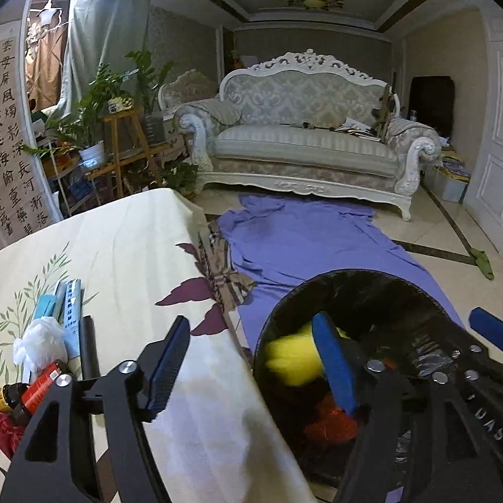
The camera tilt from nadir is 50°.
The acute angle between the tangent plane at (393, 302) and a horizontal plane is 75°.
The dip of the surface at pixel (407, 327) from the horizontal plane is 63°.
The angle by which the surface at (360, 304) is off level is 76°.
